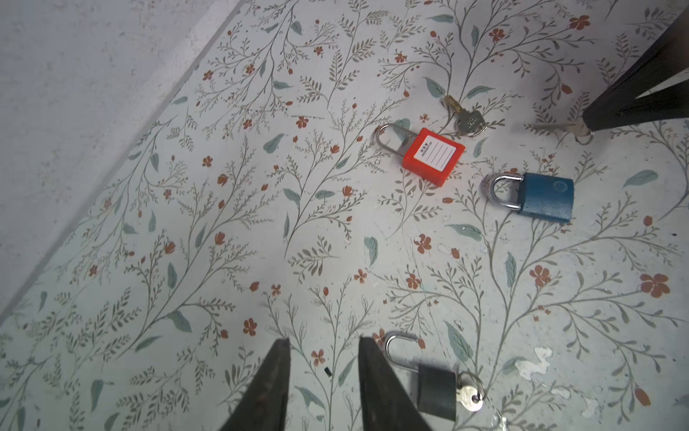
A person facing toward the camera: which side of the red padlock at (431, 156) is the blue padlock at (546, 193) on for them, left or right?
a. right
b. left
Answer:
b. left
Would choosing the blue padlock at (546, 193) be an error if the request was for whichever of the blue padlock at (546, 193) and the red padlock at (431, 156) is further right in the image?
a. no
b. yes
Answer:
a. no
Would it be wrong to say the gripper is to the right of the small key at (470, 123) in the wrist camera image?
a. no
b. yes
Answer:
b. yes
